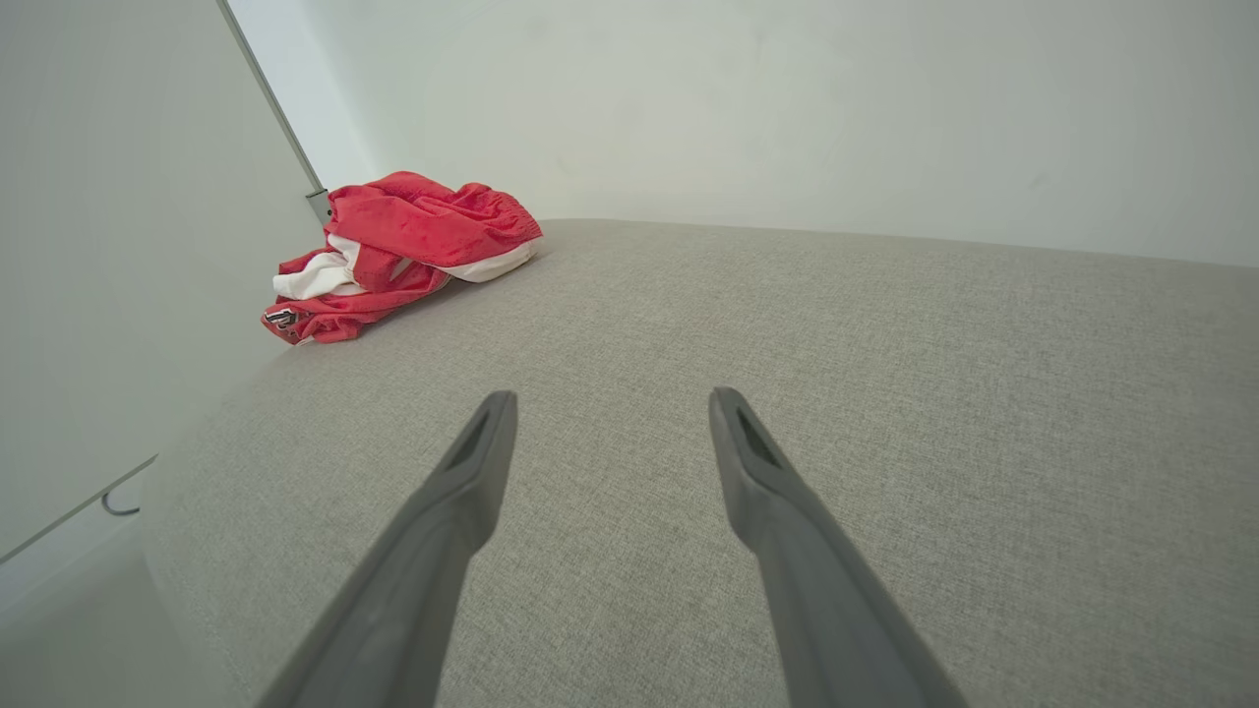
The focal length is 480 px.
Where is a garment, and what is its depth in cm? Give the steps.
Position in the image: (413, 232)
Edges: (276, 292), (507, 194)
Apparent size = sqrt((507 - 276)**2 + (292 - 194)**2) = 251 px
True size ~ 22.2 cm
Distance = focal length * true size / apparent size = 480 * 22.2 / 251 = 42.5 cm
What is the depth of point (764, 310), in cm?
30.3
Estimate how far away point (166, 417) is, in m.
0.87
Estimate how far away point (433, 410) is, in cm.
31.4
